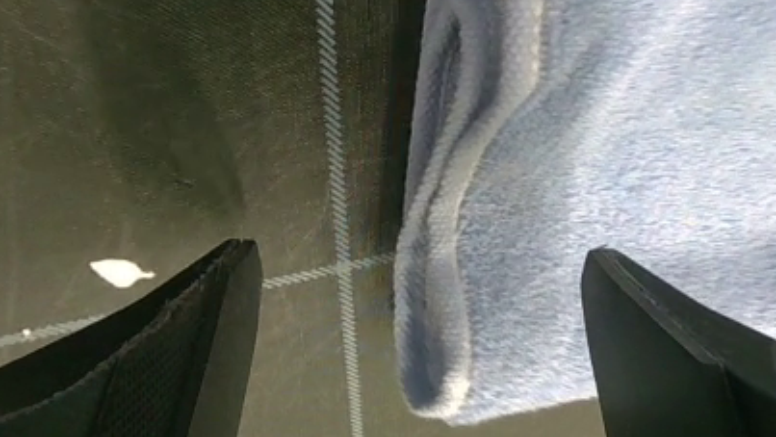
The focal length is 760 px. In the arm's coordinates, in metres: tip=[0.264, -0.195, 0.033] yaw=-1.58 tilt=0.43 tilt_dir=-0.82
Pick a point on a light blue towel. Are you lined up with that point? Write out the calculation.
Light blue towel: at (763, 91)
Going straight down, the gripper lands at: (420, 256)
Error right in the picture ≈ 0.073 m
Error up in the picture ≈ 0.026 m
Picture right, in the arm's axes = (cos(yaw), sin(yaw)) = (cos(-1.58), sin(-1.58)) = (-0.009, -1.000)
Picture up, in the arm's axes = (-sin(yaw), cos(yaw)) = (1.000, -0.009)
Move = error right × picture right + error up × picture up = 0.073 × (-0.009, -1.000) + 0.026 × (1.000, -0.009) = (0.025, -0.073) m
Target = tip + move = (0.264, -0.195) + (0.025, -0.073) = (0.289, -0.268) m
Length of the move = √(0.025² + (-0.073)²) = 0.077 m
Lined up (within 0.02 m)? 0.077 ≥ 0.02, so no
